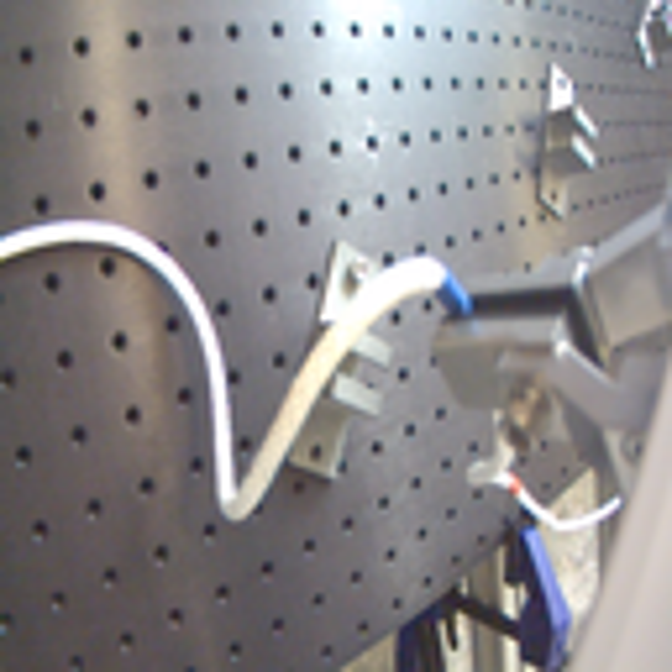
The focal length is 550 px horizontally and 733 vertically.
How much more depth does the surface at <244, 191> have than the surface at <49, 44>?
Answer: 5.3 centimeters
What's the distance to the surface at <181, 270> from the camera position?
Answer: 23.7 centimeters
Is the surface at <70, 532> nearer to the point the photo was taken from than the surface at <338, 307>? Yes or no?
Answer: Yes
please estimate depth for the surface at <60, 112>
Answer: 20.5 centimeters
